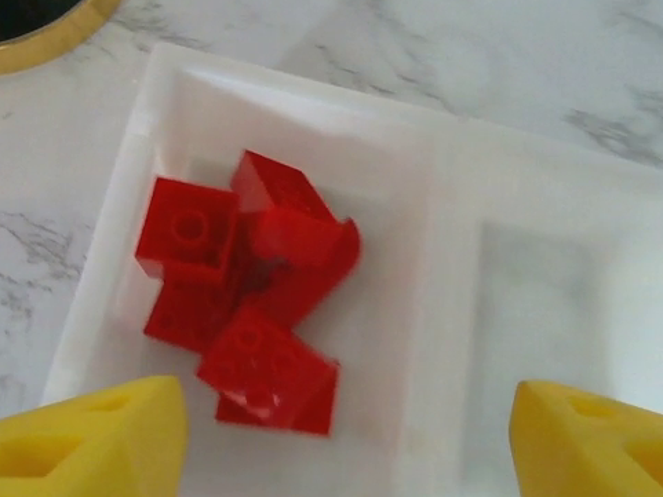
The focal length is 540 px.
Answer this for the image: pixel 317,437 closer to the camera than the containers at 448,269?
no
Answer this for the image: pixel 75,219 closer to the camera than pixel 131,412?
no
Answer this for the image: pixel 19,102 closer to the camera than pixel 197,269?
no
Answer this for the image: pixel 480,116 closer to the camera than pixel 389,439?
no
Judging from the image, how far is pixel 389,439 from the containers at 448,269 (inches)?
Straight line: 2.5 inches.
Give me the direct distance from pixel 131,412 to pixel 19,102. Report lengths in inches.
Around 9.4 inches, point to point.
